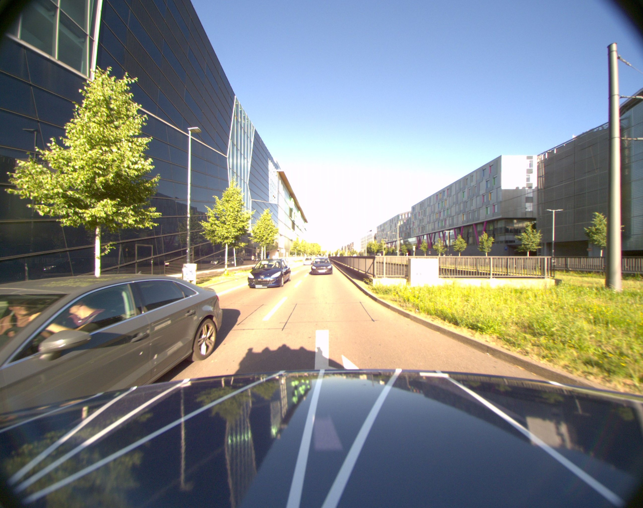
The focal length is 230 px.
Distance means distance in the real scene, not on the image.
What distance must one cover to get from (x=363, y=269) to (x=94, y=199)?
38.7 ft

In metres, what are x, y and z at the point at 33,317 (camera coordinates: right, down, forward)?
(-2.34, 0.49, 1.83)

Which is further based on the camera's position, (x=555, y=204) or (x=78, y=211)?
(x=555, y=204)

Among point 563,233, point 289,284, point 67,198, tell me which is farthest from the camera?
point 563,233

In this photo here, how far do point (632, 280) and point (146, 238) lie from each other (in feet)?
97.8

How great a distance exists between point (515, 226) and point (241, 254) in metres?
69.7

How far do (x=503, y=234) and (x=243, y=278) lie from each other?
70524 mm

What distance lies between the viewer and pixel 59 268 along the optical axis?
10024 millimetres

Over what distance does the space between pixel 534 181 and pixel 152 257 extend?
268ft

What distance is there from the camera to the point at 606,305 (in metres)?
7.03

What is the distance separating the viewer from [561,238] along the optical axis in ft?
143

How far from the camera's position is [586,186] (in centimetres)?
3938

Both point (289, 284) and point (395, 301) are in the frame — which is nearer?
point (395, 301)

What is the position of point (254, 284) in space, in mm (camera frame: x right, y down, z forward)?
(-3301, 1373, 10940)

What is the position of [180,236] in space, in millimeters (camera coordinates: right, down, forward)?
(-11616, -1605, 18467)

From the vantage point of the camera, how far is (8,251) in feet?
27.6

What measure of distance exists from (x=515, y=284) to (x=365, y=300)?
7.16m

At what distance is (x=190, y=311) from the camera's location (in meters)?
3.33

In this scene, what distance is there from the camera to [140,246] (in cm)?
1446

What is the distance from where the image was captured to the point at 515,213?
58642mm

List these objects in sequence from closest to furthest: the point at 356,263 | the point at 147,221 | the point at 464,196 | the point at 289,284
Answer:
1. the point at 147,221
2. the point at 289,284
3. the point at 356,263
4. the point at 464,196

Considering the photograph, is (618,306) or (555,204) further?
(555,204)

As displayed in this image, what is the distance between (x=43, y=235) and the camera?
952 cm
